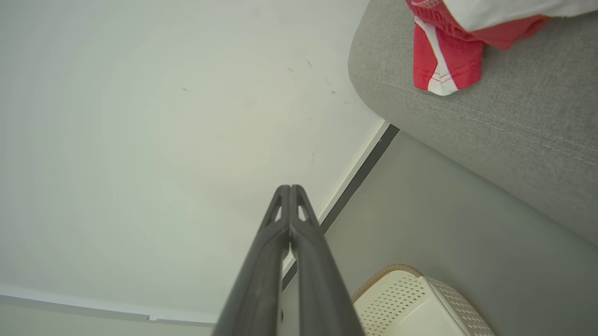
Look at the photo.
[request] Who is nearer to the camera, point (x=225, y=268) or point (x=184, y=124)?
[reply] point (x=184, y=124)
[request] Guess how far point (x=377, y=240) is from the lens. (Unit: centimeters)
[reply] 66.9
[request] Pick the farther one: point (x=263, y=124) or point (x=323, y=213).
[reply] point (x=323, y=213)
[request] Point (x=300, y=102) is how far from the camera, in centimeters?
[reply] 60.2
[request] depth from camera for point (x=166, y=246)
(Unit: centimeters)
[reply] 80.3
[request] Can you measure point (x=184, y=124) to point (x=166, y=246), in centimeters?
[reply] 47.1
